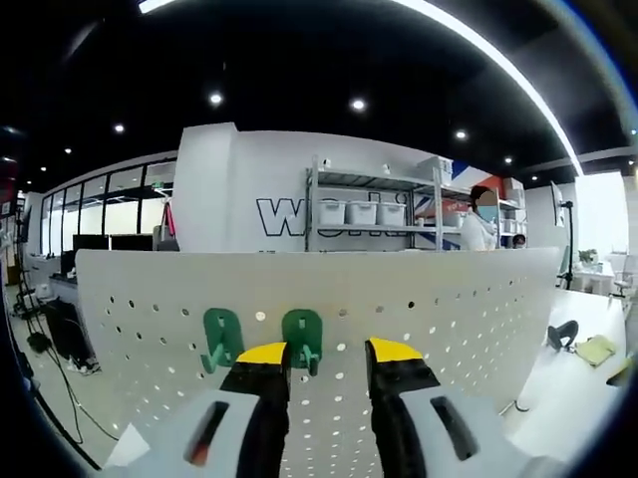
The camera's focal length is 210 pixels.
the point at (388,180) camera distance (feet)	7.4
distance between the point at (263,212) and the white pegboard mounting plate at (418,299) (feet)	8.1
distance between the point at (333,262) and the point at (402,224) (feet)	7.2
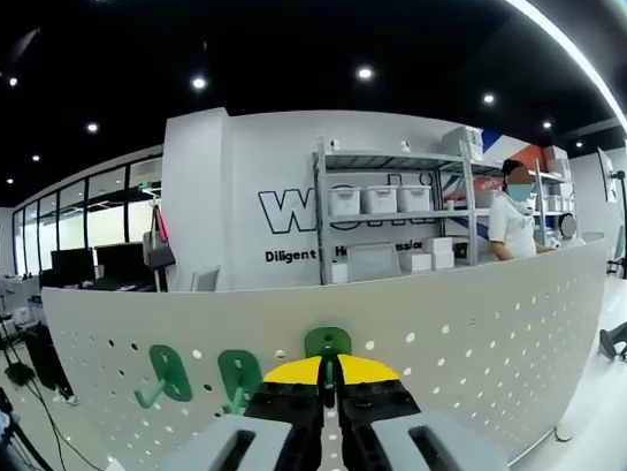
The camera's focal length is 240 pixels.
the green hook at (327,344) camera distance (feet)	0.4
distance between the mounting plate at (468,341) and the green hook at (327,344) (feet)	0.3
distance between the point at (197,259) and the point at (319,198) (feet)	4.6
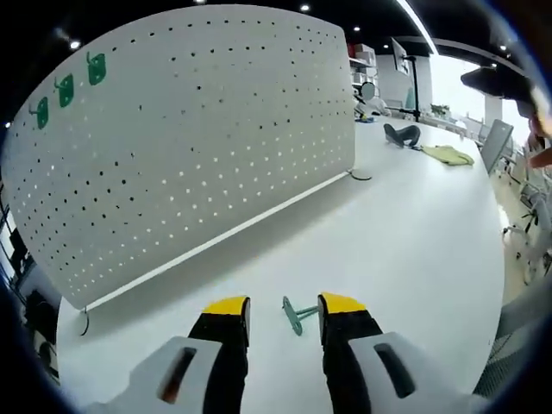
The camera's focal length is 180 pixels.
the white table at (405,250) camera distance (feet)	0.7
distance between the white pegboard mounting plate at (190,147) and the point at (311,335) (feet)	0.8
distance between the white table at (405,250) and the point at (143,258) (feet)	1.2
